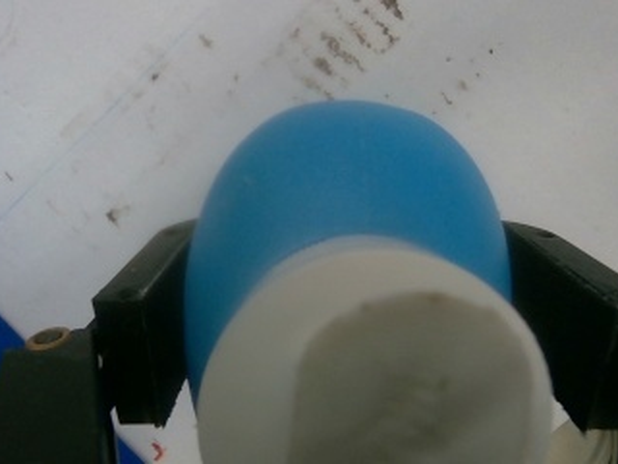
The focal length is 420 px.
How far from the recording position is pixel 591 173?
22.0 centimetres

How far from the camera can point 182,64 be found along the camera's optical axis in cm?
21.3

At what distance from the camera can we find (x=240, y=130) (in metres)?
0.217

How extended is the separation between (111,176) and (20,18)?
89 mm

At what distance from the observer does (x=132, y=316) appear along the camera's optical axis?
7.0 cm

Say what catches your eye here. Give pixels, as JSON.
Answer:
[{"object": "white cap", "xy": [375, 366]}, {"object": "bottle", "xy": [346, 192]}]

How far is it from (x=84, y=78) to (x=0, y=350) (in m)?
0.145

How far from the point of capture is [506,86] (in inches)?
8.43

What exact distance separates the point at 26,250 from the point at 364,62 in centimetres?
20.4

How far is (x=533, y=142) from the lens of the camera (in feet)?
0.715

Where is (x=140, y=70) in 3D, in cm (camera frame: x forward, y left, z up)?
(21.3, 8.6, 8.2)

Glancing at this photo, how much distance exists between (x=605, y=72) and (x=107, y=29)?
10.05 inches

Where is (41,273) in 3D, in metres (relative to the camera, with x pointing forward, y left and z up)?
(0.226, 0.144, -0.022)

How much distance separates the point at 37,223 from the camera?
222mm

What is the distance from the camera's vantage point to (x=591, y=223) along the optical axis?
223 mm
